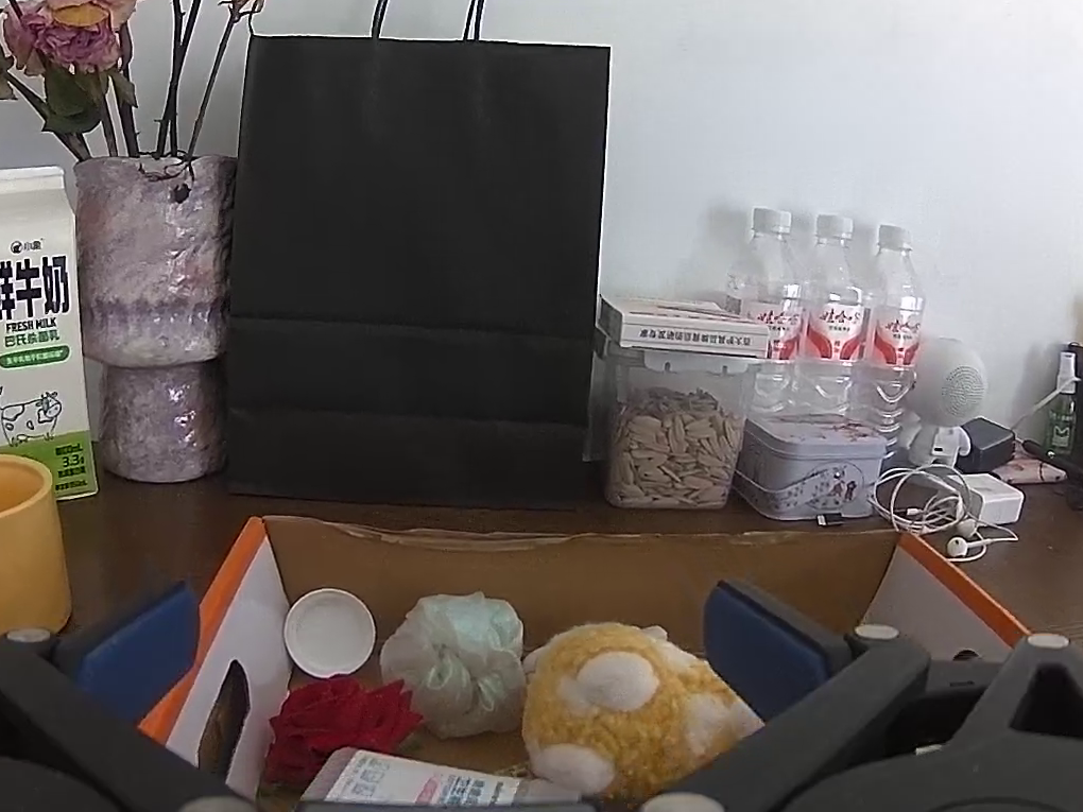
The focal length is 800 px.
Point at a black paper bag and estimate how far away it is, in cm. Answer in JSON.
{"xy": [422, 273], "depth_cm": 53.2}
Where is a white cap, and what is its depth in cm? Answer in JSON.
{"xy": [331, 628], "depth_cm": 34.4}
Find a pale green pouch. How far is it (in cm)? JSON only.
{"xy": [459, 655], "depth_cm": 30.2}
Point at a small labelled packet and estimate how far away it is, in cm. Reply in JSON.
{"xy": [427, 788], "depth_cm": 22.4}
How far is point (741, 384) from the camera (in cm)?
54.3
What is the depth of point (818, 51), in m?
0.597
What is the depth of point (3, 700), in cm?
7.5
